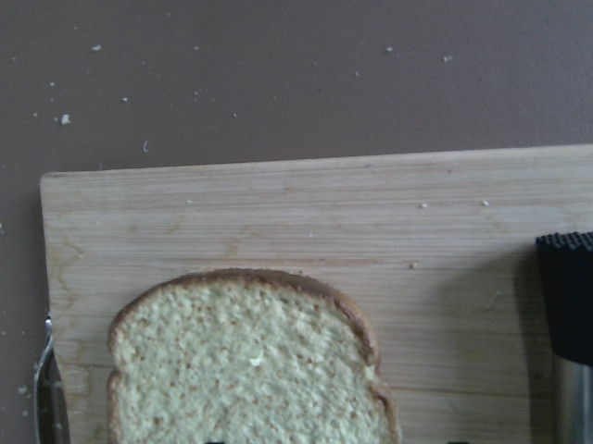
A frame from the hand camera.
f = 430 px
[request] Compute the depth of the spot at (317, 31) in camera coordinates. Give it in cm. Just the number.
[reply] 17.7
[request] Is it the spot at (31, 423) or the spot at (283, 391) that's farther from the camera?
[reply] spot at (31, 423)
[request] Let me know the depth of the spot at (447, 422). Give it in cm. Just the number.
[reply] 15.7
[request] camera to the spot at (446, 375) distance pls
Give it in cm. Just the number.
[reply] 15.7
